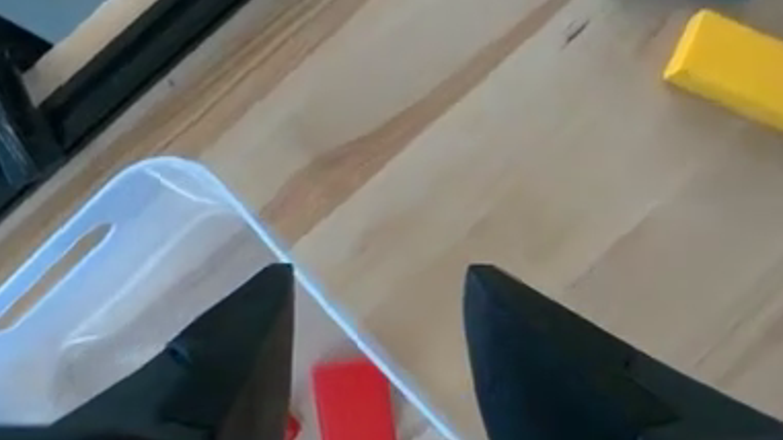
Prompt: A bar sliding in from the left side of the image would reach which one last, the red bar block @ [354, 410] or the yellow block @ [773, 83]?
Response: the yellow block

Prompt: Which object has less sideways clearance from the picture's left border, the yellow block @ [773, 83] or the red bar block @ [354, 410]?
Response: the red bar block

